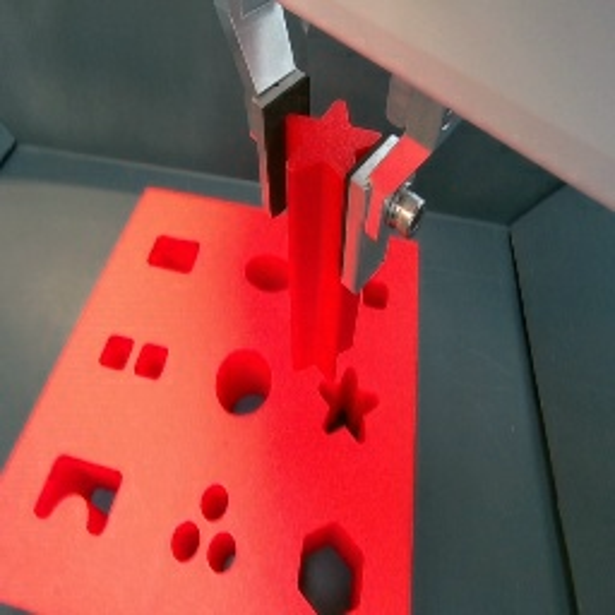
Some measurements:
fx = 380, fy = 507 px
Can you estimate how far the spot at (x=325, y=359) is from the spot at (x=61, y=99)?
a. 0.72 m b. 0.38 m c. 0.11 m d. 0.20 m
b

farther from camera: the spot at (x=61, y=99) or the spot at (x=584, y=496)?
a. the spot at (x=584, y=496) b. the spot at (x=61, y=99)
b

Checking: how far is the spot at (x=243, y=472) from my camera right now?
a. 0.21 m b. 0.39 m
a

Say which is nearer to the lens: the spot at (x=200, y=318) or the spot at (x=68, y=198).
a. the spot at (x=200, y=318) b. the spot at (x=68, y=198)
a

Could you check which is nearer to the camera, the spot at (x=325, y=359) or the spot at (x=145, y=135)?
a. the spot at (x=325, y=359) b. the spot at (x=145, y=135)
a

